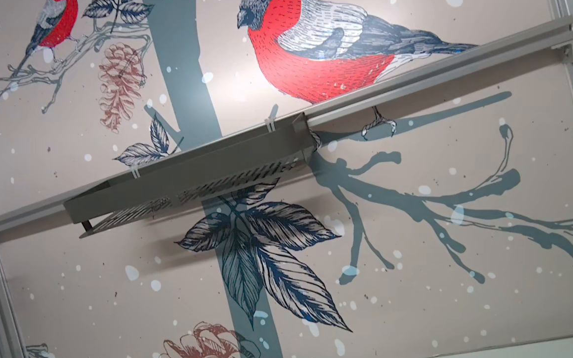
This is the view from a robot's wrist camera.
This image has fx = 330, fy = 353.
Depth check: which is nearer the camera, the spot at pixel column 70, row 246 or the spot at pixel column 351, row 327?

the spot at pixel column 351, row 327

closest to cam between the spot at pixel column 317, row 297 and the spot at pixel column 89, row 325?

the spot at pixel column 317, row 297

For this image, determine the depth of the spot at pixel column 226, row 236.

66.4 centimetres

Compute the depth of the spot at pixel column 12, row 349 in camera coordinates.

78.2 centimetres

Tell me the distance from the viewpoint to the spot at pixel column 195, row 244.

68.2 centimetres

